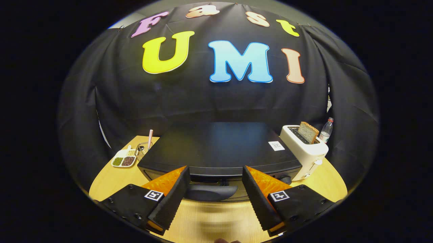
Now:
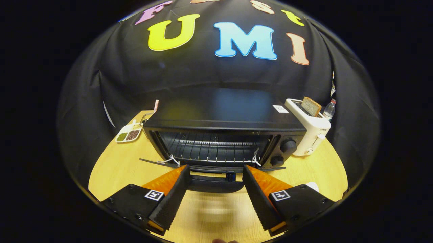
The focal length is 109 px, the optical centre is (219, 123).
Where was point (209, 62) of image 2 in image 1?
[203, 88]
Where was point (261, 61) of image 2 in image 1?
[257, 84]
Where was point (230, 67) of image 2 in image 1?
[225, 93]
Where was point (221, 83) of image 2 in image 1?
[215, 110]
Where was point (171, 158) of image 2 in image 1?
hidden
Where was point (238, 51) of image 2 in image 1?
[233, 75]
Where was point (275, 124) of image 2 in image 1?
[270, 166]
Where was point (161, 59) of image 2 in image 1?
[155, 82]
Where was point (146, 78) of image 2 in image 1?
[141, 102]
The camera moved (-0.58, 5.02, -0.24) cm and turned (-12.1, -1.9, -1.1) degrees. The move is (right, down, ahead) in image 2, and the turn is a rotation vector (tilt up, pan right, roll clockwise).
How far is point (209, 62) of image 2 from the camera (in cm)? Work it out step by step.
In image 1: (203, 88)
Lens distortion: too large to triangulate
Depth ≈ 47.1 cm
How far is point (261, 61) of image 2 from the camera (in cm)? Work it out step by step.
In image 1: (257, 84)
Lens distortion: too large to triangulate
Depth ≈ 46.7 cm
